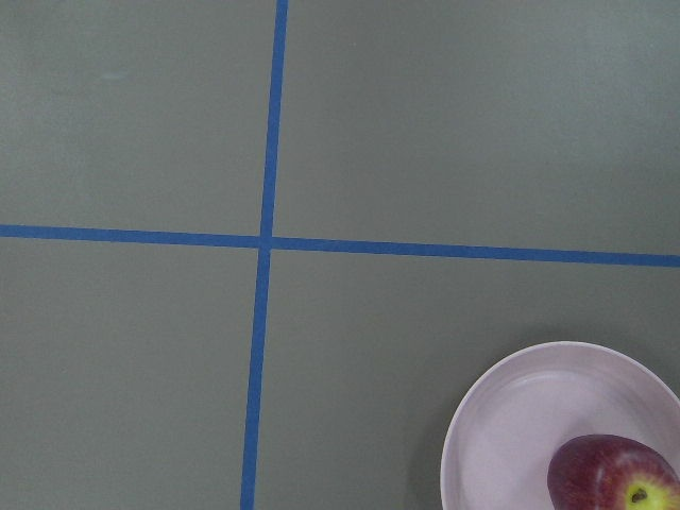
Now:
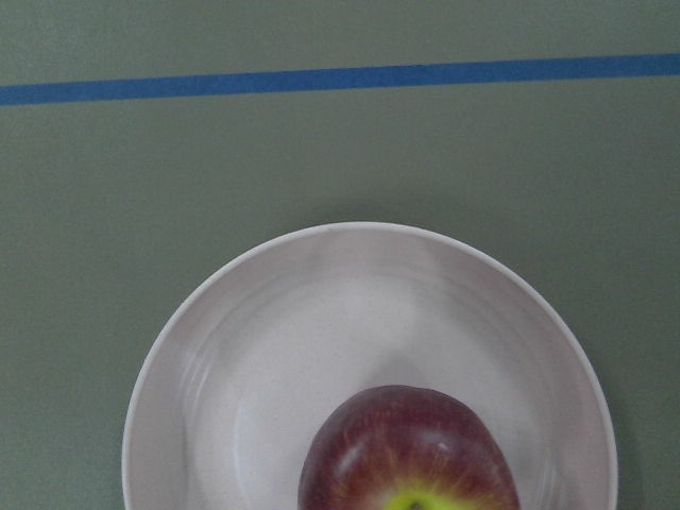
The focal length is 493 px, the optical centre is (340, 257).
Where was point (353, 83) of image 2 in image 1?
[546, 258]
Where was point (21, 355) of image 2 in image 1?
[344, 410]
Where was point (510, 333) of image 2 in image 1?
[644, 407]
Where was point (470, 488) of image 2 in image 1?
[668, 480]
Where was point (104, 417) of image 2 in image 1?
[398, 452]
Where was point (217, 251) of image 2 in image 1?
[469, 350]
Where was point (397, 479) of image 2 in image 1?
[631, 476]
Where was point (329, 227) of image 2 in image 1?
[554, 343]
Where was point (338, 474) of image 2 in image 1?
[598, 474]
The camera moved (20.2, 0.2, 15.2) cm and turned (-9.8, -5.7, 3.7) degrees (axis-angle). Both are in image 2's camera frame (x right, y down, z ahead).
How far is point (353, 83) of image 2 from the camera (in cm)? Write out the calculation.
In image 1: (546, 258)
Lens distortion: small
With the camera's turn undone = (546, 258) rotated by (9.8, 5.7, -3.7) degrees = (607, 155)
Shift in x = 607 - 353 = 254 px
Pixels from centre = 607 - 340 = 267 px
Depth = (focal length × move right - pixels from centre × move ahead) / shift = (493 × 20.2 - 267 × 15.2) / 254 = (9958.6 - 4058.4) / 254 = 5900.2 / 254 = 23.2 cm
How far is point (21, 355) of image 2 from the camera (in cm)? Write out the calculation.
In image 1: (344, 410)
Lens distortion: small
With the camera's turn undone = (344, 410) rotated by (9.8, 5.7, -3.7) degrees = (399, 320)
Shift in x = 399 - 21 = 378 px
Pixels from centre = 399 - 340 = 59 px
Depth = (focal length × move right - pixels from centre × move ahead) / shift = (493 × 20.2 - 59 × 15.2) / 378 = (9958.6 - 896.8) / 378 = 9061.8 / 378 = 24.0 cm
